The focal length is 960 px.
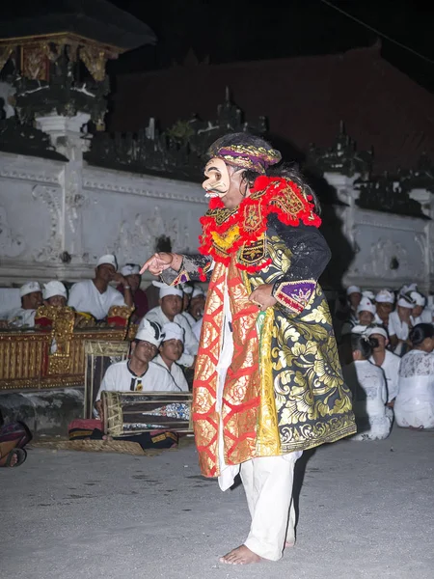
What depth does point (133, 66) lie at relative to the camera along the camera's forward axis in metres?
20.7

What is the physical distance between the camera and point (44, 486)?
227 inches

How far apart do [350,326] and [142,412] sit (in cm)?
333

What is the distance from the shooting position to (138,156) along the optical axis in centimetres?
1120

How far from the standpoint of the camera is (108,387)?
752 cm

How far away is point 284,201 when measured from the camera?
4098mm

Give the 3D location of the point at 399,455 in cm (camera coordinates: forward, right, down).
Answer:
(711, 135, 123)

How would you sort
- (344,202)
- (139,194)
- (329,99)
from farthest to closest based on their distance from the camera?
(329,99) → (344,202) → (139,194)

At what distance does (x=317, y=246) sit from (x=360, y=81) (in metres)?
15.7

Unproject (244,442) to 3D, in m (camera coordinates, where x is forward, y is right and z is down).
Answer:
(4.07, 0.12, 0.65)

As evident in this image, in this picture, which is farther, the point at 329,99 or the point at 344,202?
the point at 329,99

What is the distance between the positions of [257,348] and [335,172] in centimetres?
1075

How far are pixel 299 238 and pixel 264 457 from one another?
3.08ft

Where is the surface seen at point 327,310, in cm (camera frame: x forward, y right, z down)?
(429, 49, 9)

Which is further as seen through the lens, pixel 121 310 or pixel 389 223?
pixel 389 223

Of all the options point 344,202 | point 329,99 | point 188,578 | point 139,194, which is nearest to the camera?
point 188,578

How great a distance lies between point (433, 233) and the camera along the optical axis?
17.2 metres

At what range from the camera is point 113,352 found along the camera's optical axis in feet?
26.2

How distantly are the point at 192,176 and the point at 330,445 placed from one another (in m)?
5.11

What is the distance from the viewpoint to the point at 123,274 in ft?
33.3

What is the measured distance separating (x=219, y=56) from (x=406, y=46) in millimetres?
4017

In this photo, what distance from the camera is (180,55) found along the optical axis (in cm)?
2050

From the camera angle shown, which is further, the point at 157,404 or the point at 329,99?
the point at 329,99
